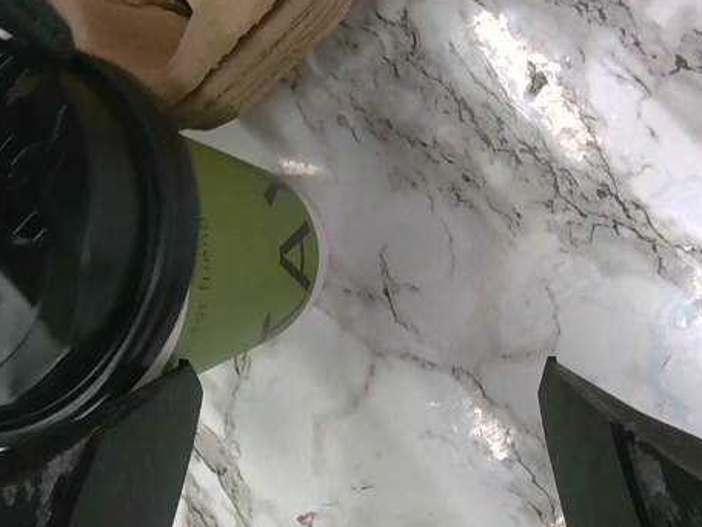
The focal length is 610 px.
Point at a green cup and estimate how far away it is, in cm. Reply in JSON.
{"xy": [242, 262], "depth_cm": 15.7}
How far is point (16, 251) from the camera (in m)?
0.113
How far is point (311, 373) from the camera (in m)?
0.235
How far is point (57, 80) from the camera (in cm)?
11.4
